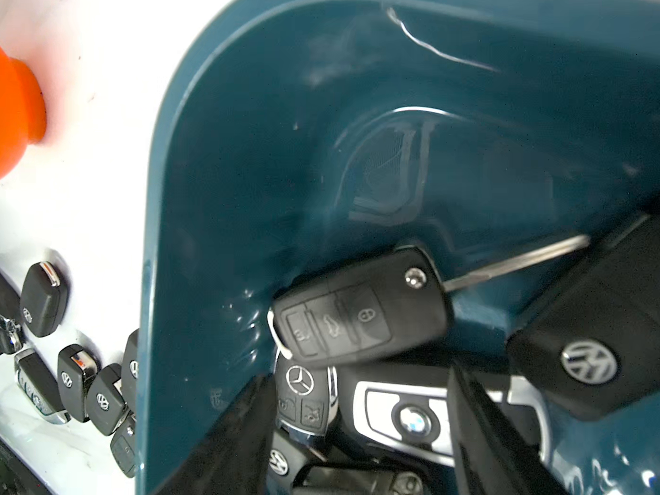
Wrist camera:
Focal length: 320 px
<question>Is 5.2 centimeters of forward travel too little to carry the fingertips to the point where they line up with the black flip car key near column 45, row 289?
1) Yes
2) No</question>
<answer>1</answer>
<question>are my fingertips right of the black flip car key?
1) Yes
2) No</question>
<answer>1</answer>
